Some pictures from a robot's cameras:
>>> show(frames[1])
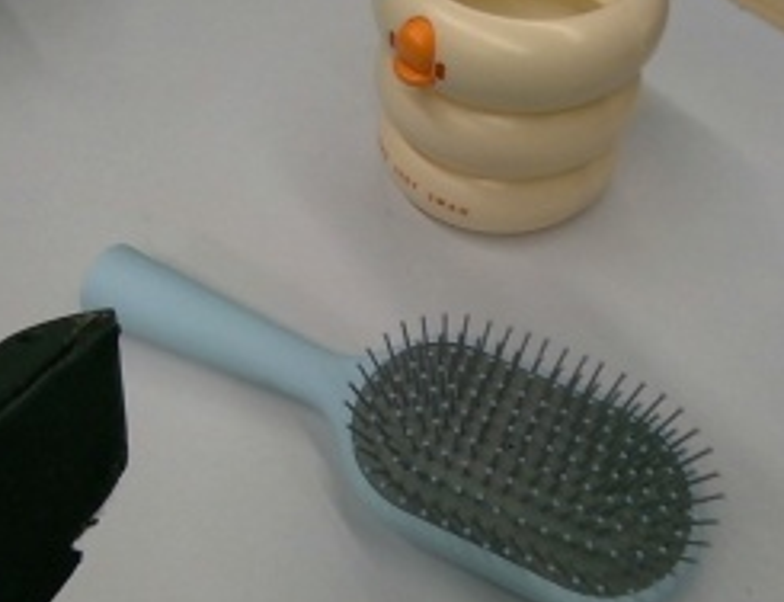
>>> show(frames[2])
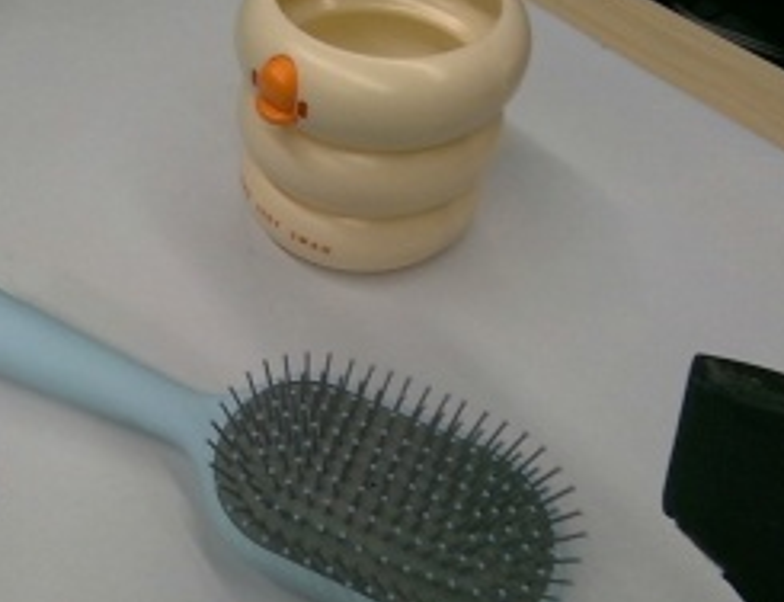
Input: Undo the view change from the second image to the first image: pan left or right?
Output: right
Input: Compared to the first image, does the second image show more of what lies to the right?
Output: yes
